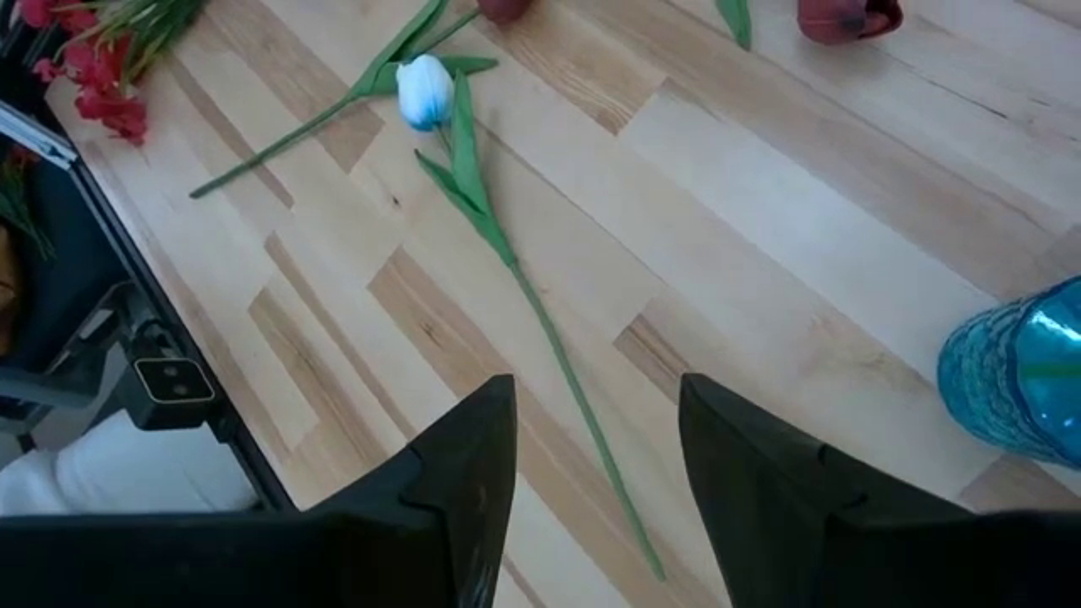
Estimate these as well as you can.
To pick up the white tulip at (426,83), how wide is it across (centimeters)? 3.4 cm
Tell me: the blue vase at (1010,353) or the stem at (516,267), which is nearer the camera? the blue vase
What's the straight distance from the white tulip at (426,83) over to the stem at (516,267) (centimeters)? 12.8 cm
